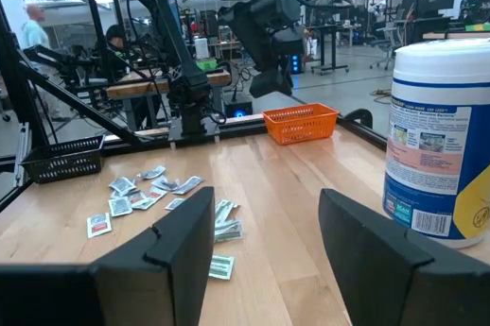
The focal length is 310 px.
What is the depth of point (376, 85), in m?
3.66
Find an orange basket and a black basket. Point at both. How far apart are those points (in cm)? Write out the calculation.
Orange basket: pixel (301, 123), depth: about 68.0 cm
Black basket: pixel (68, 160), depth: about 62.6 cm
Difference across the image: about 49.3 cm
Depth difference = 68.0 - 62.6 = 5.4 cm
Straight-line distance = sqrt(difference across the image^2 + depth difference^2) = sqrt(49.3^2 + 5.4^2) = 49.6 cm
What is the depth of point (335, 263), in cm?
9.1
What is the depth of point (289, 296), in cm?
30.1
